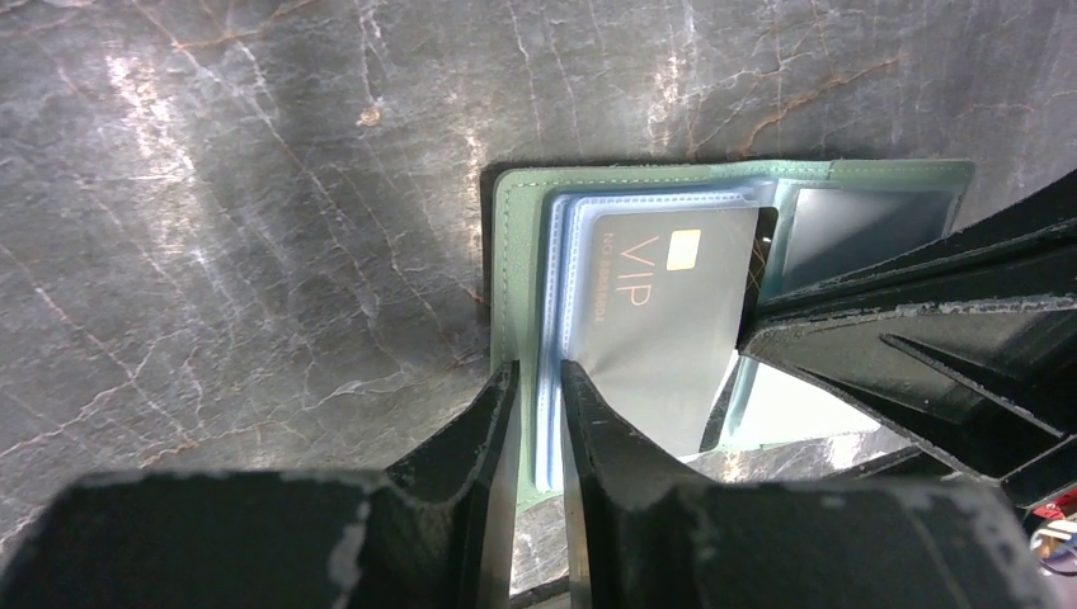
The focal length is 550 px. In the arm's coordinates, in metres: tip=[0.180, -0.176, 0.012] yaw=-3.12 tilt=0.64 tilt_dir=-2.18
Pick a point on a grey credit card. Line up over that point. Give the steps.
Grey credit card: at (675, 267)
Spot straight below the gripper: (537, 371)
Gap right in the image ≈ 0.037 m
Gap up in the image ≈ 0.027 m
Image right, in the arm's axes = (cos(yaw), sin(yaw)) = (cos(-3.12), sin(-3.12)) = (-1.000, -0.022)
Image up, in the arm's axes = (-sin(yaw), cos(yaw)) = (0.022, -1.000)
Move = gap right × image right + gap up × image up = 0.037 × (-1.000, -0.022) + 0.027 × (0.022, -1.000) = (-0.036, -0.028) m
Goal = tip + move = (0.180, -0.176) + (-0.036, -0.028) = (0.144, -0.204) m
Length of the move = √((-0.036)² + (-0.028)²) = 0.046 m
Lined up to begin with (within 0.02 m)? 0.046 ≥ 0.02, so no
